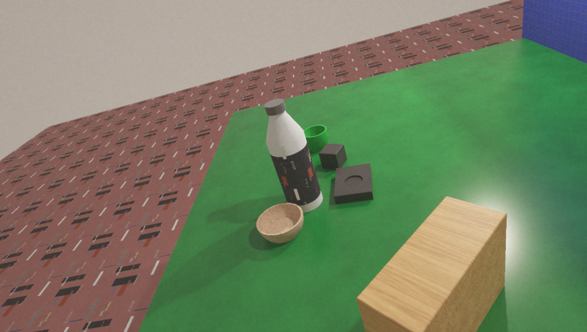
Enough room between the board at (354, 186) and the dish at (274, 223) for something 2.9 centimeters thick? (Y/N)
Y

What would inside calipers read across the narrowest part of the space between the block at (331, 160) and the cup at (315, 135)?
about 3.5 centimeters

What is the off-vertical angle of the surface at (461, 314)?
about 0°

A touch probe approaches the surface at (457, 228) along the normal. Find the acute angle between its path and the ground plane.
about 90°

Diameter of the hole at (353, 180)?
about 3.0 centimeters

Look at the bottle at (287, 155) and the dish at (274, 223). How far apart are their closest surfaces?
about 0.6 centimeters

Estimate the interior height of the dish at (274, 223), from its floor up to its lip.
about 2.2 centimeters

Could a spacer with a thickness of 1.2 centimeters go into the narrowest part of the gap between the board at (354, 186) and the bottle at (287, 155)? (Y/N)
Y

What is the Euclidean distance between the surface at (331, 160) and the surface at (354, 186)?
about 9.3 centimeters

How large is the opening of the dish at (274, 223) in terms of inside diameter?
about 6.8 centimeters

